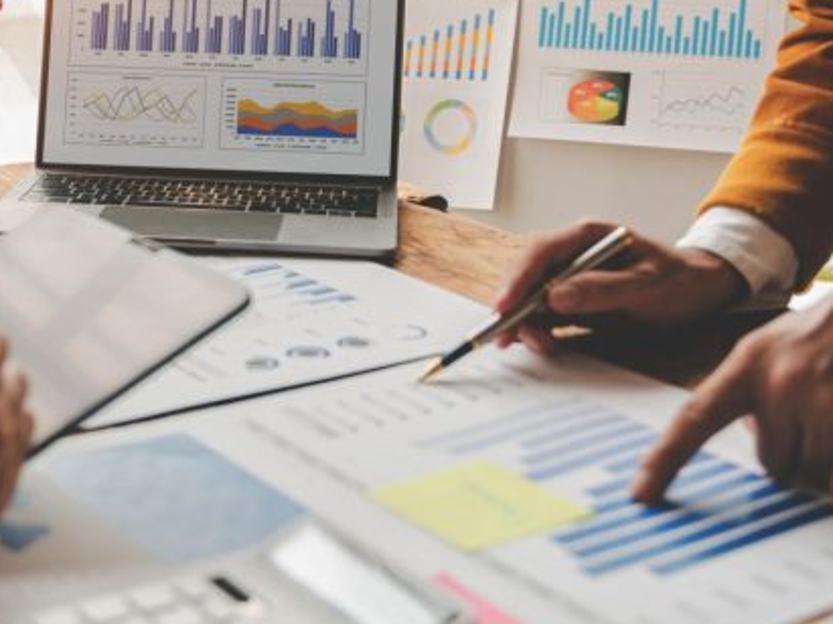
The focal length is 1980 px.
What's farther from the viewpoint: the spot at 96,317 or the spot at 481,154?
The spot at 481,154, I'd say.
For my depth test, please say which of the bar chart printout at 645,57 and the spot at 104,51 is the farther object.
I think the bar chart printout at 645,57.
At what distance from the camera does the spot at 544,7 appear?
I'd say 182 centimeters.
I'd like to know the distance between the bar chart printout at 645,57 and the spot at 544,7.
I get 10 centimeters.
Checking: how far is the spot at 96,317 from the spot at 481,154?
Roughly 99 centimeters.
